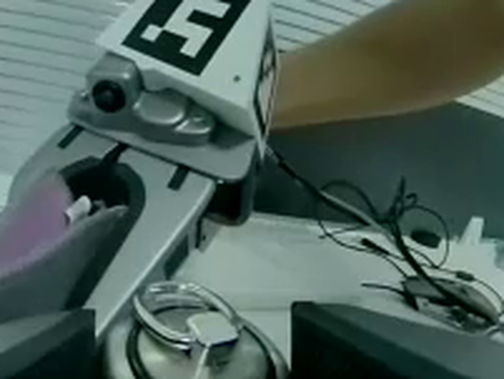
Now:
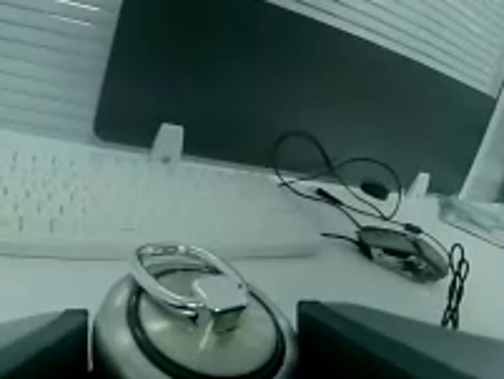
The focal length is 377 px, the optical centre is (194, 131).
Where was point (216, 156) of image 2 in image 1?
[256, 208]
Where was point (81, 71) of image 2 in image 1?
hidden
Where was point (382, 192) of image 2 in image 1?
[432, 239]
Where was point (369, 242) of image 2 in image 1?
[414, 291]
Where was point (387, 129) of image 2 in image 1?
[434, 173]
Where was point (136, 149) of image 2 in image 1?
hidden
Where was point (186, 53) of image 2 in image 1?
hidden
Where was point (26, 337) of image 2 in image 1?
on the gripper
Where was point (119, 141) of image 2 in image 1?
hidden
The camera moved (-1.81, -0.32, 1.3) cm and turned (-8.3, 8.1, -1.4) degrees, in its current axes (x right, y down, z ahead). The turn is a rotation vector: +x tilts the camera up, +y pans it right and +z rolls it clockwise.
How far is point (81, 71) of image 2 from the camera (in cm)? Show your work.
Match in image 1: hidden, so can't triangulate
Depth: about 51.1 cm
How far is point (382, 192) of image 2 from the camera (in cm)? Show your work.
Match in image 1: (432, 239)
Lens distortion: too large to triangulate
Depth: about 66.2 cm
